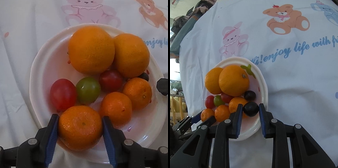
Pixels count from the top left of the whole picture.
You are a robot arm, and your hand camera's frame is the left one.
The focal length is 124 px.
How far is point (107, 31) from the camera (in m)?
0.18
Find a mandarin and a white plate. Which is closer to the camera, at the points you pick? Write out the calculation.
Mandarin: pixel (80, 127), depth ≈ 9.8 cm
White plate: pixel (39, 71), depth ≈ 14.0 cm
Comparison: 9.8 < 14.0
Answer: mandarin
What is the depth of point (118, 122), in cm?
12.9
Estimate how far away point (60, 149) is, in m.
0.13
